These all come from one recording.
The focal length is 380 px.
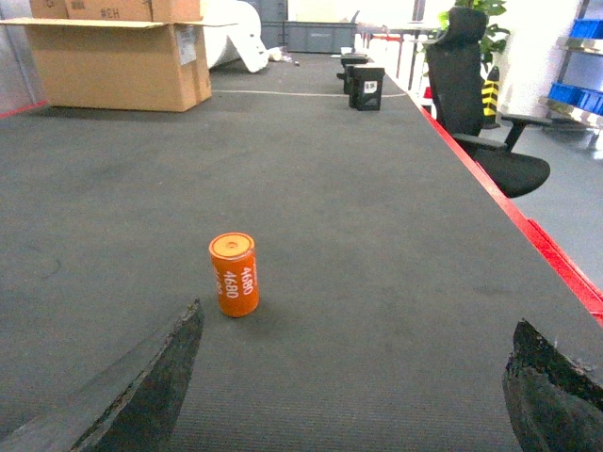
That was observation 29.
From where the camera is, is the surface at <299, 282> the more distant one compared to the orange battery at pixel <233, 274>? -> yes
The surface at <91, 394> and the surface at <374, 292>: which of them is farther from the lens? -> the surface at <374, 292>
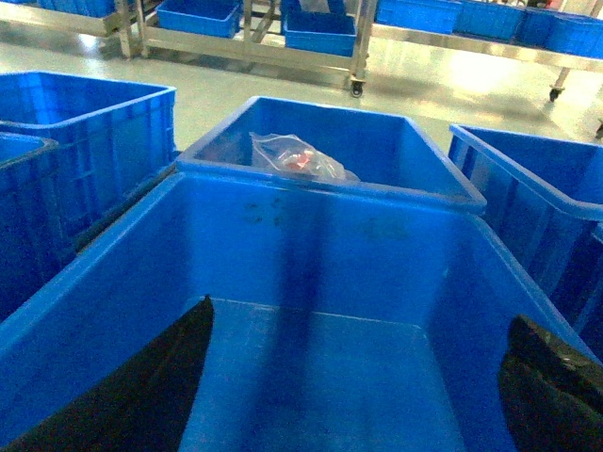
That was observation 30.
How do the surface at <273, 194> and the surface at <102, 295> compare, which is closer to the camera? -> the surface at <102, 295>
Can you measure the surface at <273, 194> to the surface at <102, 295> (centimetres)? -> 19.3 cm
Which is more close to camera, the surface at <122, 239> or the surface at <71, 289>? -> the surface at <71, 289>
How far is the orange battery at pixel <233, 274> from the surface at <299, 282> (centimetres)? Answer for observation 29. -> 10.9 cm
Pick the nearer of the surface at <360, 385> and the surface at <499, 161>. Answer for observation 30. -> the surface at <360, 385>
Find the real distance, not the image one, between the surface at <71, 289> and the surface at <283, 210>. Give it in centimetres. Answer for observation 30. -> 22.3 cm
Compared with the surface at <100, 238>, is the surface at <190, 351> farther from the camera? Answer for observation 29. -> no
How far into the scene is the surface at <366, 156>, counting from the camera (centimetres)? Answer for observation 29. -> 87.2 cm
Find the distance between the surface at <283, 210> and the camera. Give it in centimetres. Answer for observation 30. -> 40.4 cm
